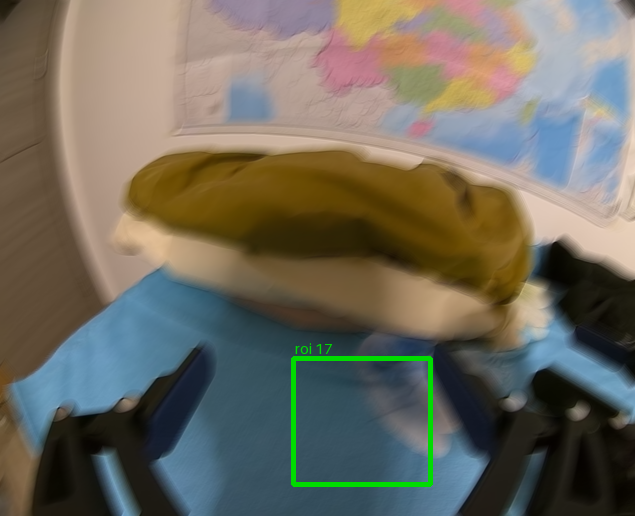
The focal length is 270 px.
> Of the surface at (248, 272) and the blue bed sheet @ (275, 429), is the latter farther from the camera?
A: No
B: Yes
A
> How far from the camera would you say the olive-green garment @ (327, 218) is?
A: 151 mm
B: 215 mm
B
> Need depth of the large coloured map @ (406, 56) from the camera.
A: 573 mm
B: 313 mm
B
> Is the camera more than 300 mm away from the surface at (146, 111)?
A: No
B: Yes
B
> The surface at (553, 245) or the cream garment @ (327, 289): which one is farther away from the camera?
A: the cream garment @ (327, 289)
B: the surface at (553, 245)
B
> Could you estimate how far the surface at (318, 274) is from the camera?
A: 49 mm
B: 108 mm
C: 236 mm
C
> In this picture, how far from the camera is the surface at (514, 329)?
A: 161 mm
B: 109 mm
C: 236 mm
C
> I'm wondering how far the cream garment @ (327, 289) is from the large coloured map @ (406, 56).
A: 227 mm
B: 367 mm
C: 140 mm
B
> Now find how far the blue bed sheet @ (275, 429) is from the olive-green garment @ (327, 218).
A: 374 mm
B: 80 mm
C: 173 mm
C
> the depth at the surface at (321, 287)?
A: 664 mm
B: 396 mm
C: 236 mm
C
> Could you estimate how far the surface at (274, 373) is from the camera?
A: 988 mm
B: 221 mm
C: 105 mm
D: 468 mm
B
